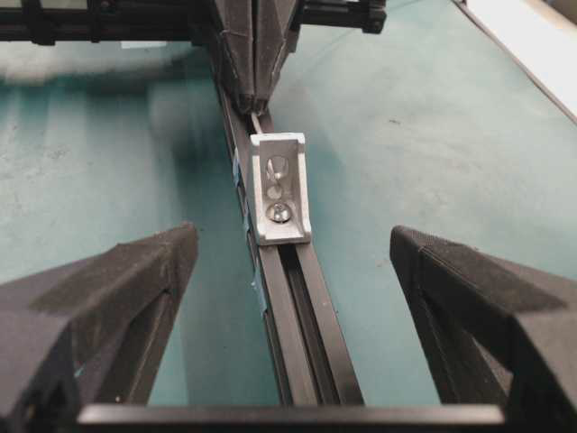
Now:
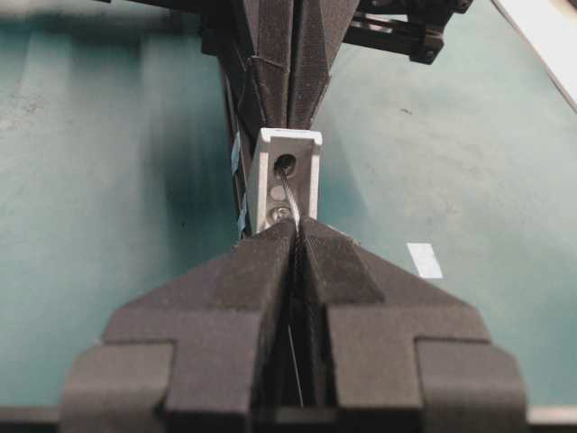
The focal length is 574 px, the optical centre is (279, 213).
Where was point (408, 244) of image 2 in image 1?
hidden
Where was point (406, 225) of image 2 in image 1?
[401, 218]
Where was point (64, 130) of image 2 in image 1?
[86, 170]
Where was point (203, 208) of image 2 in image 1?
[214, 223]
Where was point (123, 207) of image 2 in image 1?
[143, 229]
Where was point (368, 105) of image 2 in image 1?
[358, 121]
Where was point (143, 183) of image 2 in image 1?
[159, 207]
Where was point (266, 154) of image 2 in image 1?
[257, 157]
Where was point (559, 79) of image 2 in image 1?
[538, 78]
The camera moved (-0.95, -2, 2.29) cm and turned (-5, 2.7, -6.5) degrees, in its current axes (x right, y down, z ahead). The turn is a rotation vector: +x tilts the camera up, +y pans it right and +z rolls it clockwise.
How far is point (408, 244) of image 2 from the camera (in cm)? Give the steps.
In image 1: hidden, so can't triangulate
Depth ≈ 23.7 cm
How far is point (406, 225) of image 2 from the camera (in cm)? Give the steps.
In image 1: (401, 218)
Lens distortion: small
Corrected for the turn = (401, 218) rotated by (5, -2.7, 6.5) degrees = (375, 180)
Shift in y = 180 - 225 = -45 px
Pixels from centre = 180 - 213 = -33 px
Depth = (focal length × move down - pixels from centre × move ahead) / shift = (574 × (-2) - (-33) × 2.29) / (-45) = (-1148 - (-75.57)) / (-45) = -1072.43 / (-45) = 23.8 cm
